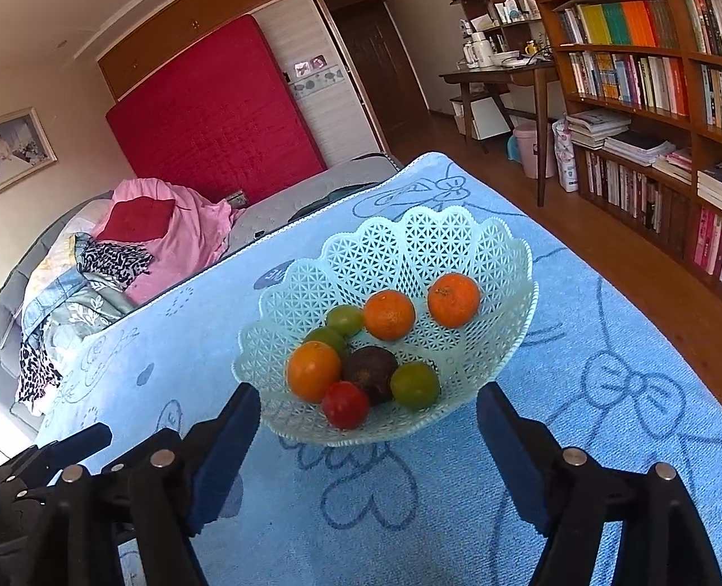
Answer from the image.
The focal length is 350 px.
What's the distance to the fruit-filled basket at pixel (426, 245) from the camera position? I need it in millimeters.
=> approximately 295 mm
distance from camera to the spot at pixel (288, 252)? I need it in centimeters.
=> approximately 47.9 cm
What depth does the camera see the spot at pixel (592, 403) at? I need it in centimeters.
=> approximately 16.1 cm
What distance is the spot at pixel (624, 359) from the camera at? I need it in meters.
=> approximately 0.170 m
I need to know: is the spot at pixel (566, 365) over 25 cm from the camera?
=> no
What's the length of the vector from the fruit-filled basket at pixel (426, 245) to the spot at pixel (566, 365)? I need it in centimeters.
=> approximately 15.7 cm
